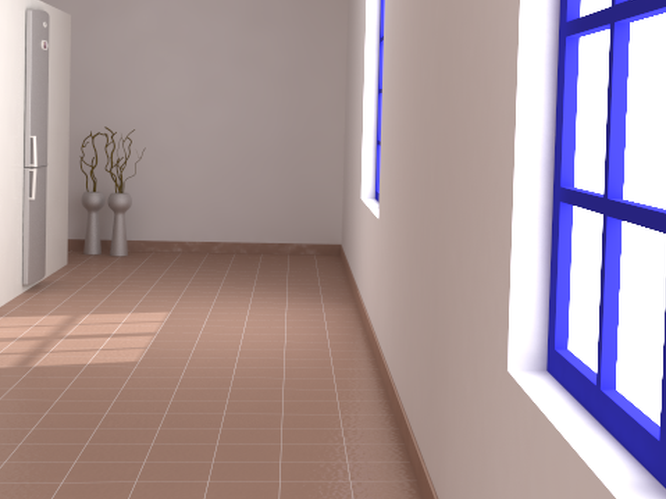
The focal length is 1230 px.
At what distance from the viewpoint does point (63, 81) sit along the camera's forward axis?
976 centimetres

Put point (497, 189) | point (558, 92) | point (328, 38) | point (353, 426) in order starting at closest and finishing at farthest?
point (558, 92) → point (497, 189) → point (353, 426) → point (328, 38)

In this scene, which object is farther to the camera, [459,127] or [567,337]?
[459,127]

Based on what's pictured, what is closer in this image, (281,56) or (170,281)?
(170,281)

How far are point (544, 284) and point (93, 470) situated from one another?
2.29 metres

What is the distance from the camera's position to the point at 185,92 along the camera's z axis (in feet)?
36.5

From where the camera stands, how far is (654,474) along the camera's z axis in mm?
1816

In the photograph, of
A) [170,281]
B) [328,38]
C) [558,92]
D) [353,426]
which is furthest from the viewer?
[328,38]

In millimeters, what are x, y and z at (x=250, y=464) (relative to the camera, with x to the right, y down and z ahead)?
(-285, 759, 4443)

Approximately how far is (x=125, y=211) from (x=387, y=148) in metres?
5.23

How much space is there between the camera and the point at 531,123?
2539 millimetres

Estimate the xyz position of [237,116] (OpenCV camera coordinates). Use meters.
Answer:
(-0.85, -1.20, 11.14)

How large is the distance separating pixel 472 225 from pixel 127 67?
8.37 m

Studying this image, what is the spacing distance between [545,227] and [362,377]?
347cm

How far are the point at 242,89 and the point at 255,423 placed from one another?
21.2 ft

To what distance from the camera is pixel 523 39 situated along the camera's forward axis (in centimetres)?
252

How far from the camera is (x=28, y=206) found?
847cm

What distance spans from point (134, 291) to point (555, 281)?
6.47 metres

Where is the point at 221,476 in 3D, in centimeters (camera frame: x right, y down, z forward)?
(-37, 77, 431)

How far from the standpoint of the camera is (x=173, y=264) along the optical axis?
1031cm

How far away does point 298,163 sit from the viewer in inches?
441

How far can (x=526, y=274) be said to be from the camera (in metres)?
2.57

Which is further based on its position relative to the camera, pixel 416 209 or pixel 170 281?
pixel 170 281
